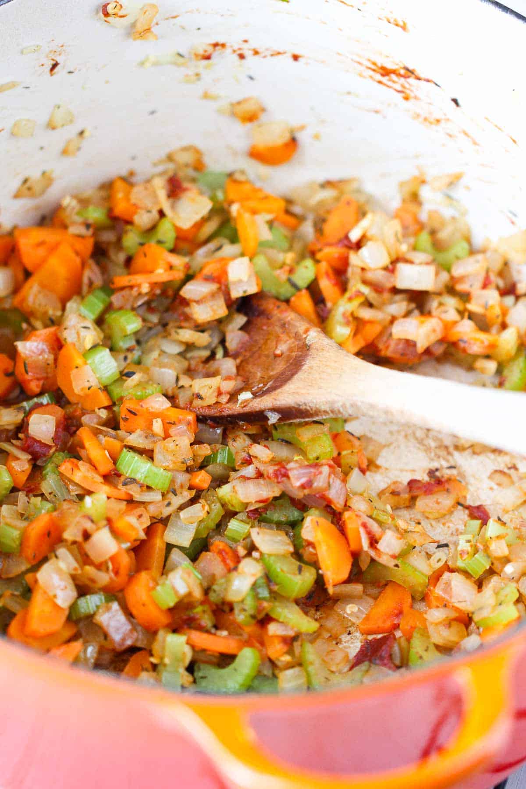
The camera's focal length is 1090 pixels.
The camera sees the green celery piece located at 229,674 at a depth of 279 millimetres.
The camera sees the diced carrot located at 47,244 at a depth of 347 millimetres.
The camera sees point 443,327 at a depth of 351 millimetres.
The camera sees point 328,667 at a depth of 290 millimetres.
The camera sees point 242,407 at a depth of 323 millimetres.
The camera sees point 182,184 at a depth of 368 millimetres.
